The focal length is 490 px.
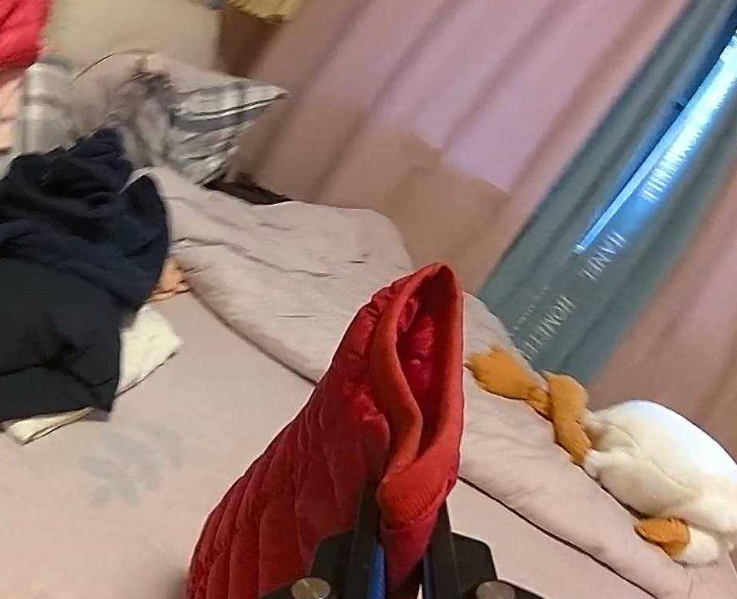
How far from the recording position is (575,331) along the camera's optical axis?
1.39 metres

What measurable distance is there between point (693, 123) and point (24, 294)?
1.61 m

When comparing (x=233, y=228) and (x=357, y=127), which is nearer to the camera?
(x=233, y=228)

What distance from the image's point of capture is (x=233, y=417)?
59.8cm

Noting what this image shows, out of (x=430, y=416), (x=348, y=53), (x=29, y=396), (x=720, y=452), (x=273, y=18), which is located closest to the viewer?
(x=430, y=416)

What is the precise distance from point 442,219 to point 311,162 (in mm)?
449

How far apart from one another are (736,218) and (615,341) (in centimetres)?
56.3

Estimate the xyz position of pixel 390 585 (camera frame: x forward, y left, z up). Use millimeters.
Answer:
(89, -4, -60)

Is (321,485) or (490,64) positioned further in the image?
(490,64)

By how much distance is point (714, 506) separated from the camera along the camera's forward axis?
0.71m

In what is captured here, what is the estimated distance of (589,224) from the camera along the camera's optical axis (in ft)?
4.27

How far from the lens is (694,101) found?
116.5 cm

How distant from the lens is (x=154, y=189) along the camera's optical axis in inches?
30.01

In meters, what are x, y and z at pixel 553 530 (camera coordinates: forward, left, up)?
(0.707, -0.311, -0.384)

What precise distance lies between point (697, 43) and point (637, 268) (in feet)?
2.51

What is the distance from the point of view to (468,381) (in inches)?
38.63

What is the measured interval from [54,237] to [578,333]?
4.467 ft

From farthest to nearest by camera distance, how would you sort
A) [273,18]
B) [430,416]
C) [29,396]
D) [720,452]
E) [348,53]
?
[348,53]
[273,18]
[720,452]
[29,396]
[430,416]

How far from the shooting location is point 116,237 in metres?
0.62

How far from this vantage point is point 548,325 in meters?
1.42

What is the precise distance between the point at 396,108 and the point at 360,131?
0.13 metres

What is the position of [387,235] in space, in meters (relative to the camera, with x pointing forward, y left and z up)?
(1.445, -0.054, 0.192)

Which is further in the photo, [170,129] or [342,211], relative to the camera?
[342,211]
